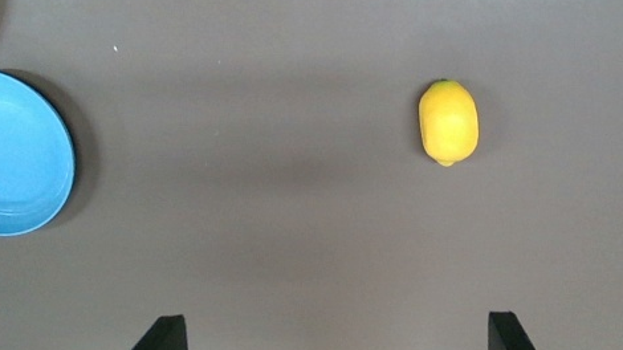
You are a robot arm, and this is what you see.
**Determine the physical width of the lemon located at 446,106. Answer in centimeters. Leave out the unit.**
5.8

